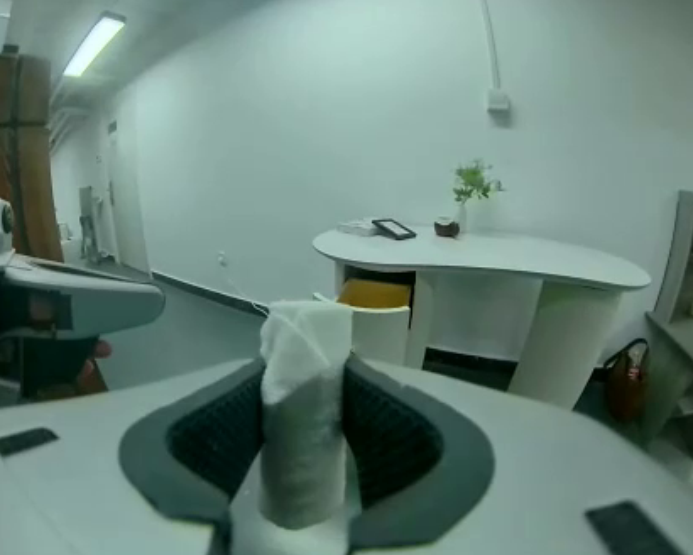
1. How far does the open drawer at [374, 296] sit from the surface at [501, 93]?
100.8 cm
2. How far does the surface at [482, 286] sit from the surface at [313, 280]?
93.4 cm
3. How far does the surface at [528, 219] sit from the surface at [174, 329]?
223.2 cm
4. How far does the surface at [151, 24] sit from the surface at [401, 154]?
273.2 cm
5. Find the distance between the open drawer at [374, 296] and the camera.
92.1 cm
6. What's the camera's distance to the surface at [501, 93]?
85.9 cm
